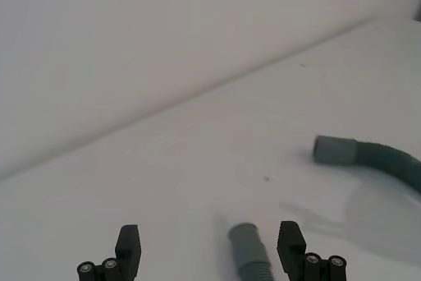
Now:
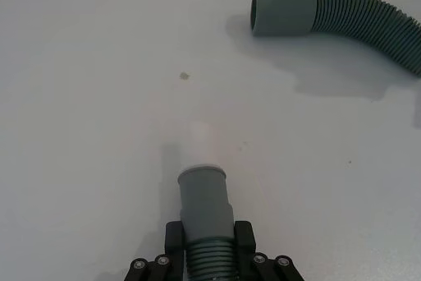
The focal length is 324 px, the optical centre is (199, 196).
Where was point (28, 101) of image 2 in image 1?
[168, 180]
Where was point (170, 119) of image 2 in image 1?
[254, 203]
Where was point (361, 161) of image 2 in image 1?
[386, 248]
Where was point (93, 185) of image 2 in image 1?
[202, 232]
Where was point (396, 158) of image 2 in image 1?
[413, 251]
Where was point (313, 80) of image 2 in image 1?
[354, 193]
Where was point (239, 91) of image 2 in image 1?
[302, 193]
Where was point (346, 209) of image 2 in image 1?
[372, 277]
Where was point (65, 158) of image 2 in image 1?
[186, 214]
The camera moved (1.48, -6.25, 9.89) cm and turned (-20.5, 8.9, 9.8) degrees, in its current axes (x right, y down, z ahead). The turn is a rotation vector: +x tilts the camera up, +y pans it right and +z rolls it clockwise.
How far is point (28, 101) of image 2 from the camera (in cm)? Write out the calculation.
Same point in image 1: (168, 180)
Lens distortion: small
Without the rotation = (168, 180) rotated by (20.5, -8.9, -9.8) degrees = (97, 65)
Parallax in x = 97 − 28 = 69 px
Pixels from centre = 97 − 199 = -102 px
Depth = (focal length × move right − pixels from centre × move ahead) / parallax = (324 × 1.48 − (-102) × 9.89) / 69 = (479.52 − (-1008.78)) / 69 = 1488.3 / 69 = 21.6 cm
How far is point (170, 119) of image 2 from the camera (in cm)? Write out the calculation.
Same point in image 1: (254, 203)
Lens distortion: small
Without the rotation = (254, 203) rotated by (20.5, -8.9, -9.8) degrees = (195, 78)
Parallax in y = 78 − 119 = -41 px
Pixels from centre = 78 − 196 = -118 px
Depth = (focal length × move down − pixels from centre × move ahead) / parallax = (324 × (-6.25) − (-118) × 9.89) / (-41) = (-2025 − (-1167.02)) / (-41) = -857.98 / (-41) = 20.9 cm
